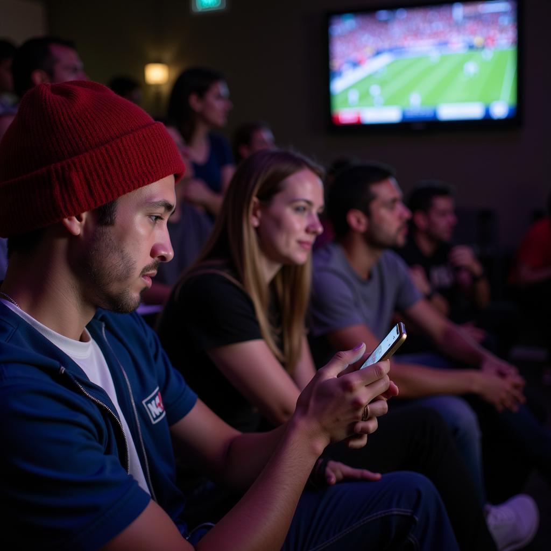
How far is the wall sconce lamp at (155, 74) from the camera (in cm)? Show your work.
Edges: (144, 73), (169, 73)
Real span ≈ 25.3 cm
Span in the image = 169 − 144 = 25 px
Focal length ≈ 620 px
Depth = focal length × real span / span in the image = 620 × 25.3 / 25 = 627.4 cm
